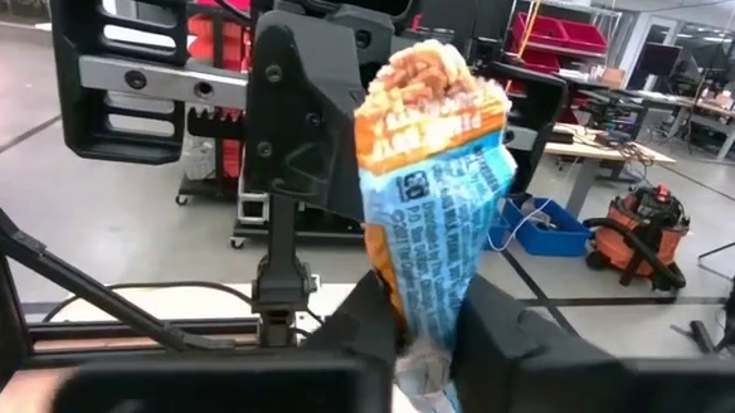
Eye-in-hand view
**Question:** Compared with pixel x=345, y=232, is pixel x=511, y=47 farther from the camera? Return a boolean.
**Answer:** true

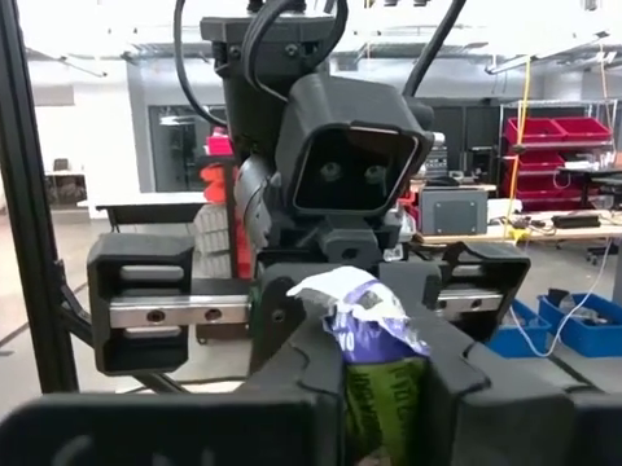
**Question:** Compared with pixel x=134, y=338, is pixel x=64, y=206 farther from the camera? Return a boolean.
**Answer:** true

